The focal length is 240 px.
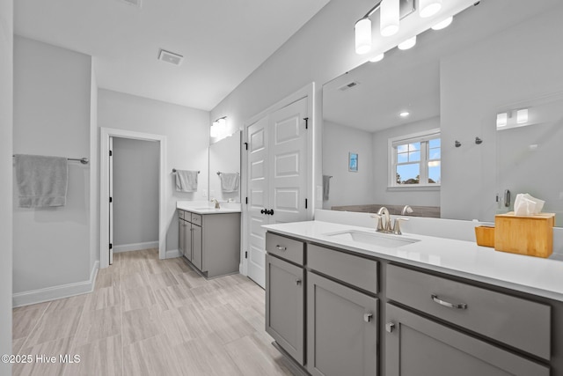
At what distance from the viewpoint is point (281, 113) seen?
244cm

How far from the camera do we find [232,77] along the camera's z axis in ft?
10.6

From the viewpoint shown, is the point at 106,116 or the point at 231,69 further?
the point at 106,116

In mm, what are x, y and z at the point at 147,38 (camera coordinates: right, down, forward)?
(-1382, -1541, 2430)

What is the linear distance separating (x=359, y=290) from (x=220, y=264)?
241 cm

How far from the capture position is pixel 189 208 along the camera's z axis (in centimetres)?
404

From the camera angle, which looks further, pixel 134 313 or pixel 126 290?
pixel 126 290

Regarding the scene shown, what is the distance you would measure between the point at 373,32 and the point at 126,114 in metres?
3.72

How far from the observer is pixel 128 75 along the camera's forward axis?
3.17 metres

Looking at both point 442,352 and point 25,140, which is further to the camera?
point 25,140

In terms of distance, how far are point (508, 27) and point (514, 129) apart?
0.45 m

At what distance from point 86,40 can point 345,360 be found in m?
3.55

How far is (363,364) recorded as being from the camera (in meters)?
1.02

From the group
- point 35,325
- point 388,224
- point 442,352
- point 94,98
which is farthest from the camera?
point 94,98

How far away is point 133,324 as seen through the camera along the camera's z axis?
2.00m

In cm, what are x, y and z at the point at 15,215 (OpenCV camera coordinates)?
(-267, 27, 237)

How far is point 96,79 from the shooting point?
10.6ft

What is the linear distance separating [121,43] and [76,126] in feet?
3.42

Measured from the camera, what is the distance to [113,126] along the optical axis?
3615 mm

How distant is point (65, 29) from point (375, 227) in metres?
3.33

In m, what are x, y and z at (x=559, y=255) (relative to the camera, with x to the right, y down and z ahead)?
(1.07, 0.26, 0.91)

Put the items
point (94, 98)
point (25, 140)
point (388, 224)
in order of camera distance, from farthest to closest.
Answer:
1. point (94, 98)
2. point (25, 140)
3. point (388, 224)

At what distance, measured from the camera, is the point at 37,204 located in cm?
244
